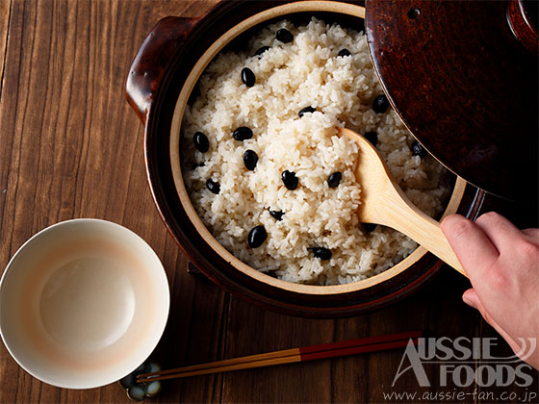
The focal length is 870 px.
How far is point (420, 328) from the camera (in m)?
0.695
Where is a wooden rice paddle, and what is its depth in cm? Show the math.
Location: (394, 203)
Edges: (338, 128), (463, 274)
Apparent span = sqrt((463 - 338)**2 + (274 - 128)**2) = 192 px
True span ~ 13.2 cm
Distance from the camera = focal length * true span / apparent span = 870 * 13.2 / 192 = 59.8 cm
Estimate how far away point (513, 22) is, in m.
0.539
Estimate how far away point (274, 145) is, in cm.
62.1
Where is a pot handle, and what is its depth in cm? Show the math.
Location: (154, 62)
Edges: (132, 107), (177, 17)
Apparent span = sqrt((177 - 132)**2 + (107 - 17)**2) = 101 px
True span ~ 7.3 cm
Distance from the camera = focal length * true span / apparent span = 870 * 7.3 / 101 = 62.9 cm
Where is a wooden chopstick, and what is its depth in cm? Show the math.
Location: (289, 356)
Edges: (137, 379), (420, 335)
Apparent span = sqrt((420 - 137)**2 + (379 - 335)**2) = 286 px
True span ~ 22.5 cm
Distance from the camera = focal length * true span / apparent span = 870 * 22.5 / 286 = 68.4 cm
